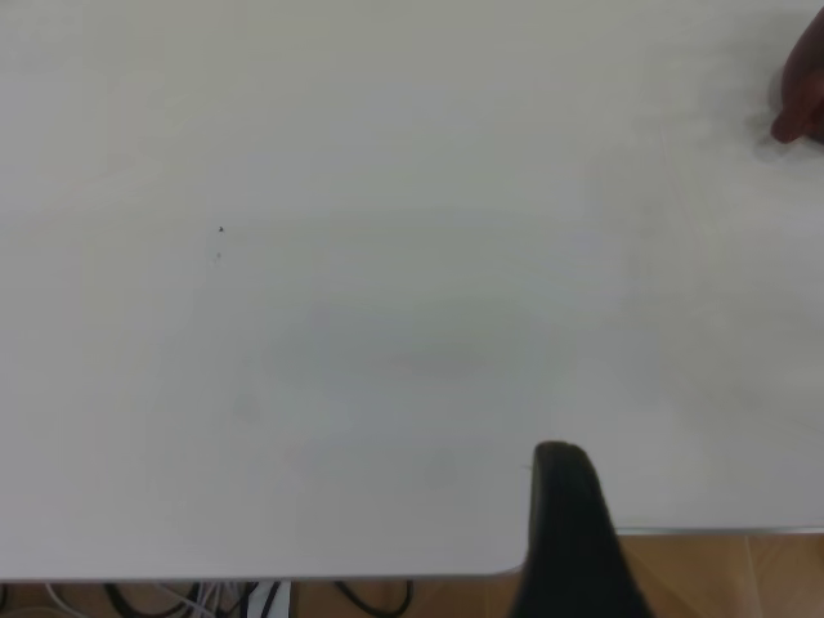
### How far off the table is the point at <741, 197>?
Measured up from the table, the point at <741, 197> is at 0.0 inches.

